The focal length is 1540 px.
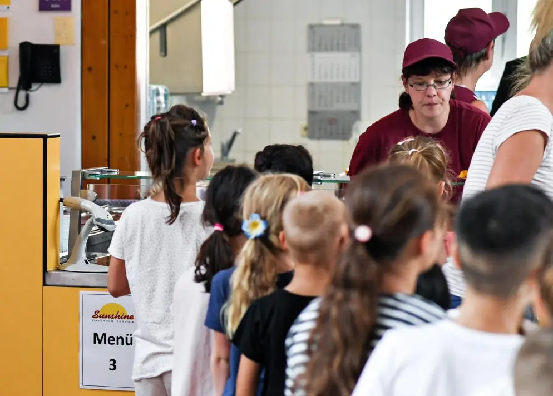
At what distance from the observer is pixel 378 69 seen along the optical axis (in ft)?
30.8

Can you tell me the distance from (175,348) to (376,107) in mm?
5773

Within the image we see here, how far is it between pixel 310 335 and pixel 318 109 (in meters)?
6.97

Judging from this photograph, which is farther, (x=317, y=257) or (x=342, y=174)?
(x=342, y=174)

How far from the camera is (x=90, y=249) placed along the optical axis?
5.58 m

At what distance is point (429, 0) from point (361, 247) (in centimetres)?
693

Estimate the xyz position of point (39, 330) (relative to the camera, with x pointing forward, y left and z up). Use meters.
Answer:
(5.55, 0.85, -0.48)

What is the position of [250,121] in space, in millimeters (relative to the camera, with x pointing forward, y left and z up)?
(9556, 164, 474)

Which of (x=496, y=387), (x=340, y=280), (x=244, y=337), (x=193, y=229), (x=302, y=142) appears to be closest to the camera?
(x=496, y=387)

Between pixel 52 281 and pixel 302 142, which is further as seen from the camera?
pixel 302 142

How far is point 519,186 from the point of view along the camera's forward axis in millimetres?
2194

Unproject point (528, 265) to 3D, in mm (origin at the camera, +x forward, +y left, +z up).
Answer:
(2149, -352, -93)

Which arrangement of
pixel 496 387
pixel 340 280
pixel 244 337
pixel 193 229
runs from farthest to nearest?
pixel 193 229
pixel 244 337
pixel 340 280
pixel 496 387

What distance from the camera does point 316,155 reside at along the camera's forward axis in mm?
9519

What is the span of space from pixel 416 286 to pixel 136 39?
576 cm

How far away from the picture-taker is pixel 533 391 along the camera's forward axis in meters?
1.82

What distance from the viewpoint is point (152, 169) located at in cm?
422

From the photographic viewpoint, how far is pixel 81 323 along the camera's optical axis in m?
5.47

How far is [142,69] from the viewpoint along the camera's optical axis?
886cm

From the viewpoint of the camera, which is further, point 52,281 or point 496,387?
point 52,281

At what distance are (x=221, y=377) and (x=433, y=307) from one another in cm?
108

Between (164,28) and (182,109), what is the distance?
202 inches

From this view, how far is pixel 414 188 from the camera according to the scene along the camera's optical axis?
2.43 meters
